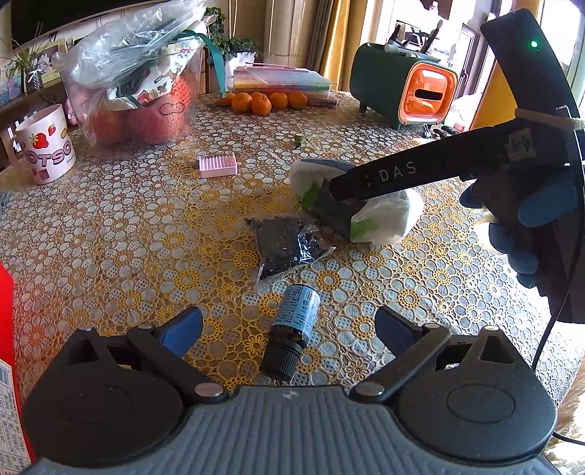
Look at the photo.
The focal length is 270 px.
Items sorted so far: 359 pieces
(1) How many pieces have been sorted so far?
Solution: So far, 359 pieces have been sorted.
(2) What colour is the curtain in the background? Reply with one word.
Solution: Yellow
(3) Quick one: depth of the point at [293, 325]? Use centimetres.
Solution: 15
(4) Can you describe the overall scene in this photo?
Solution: A table with a patterned covering holds a small dark cylindrical item, some crumpled wrappers, a mug and several orange fruits. A black robot arm with blue-grey joint covers reaches in from the right, and black gripper parts show along the bottom edge. A bag of red fruit and an orange and green device sit towards the back, with plants and a yellow curtain behind.
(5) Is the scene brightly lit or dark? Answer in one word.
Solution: Bright
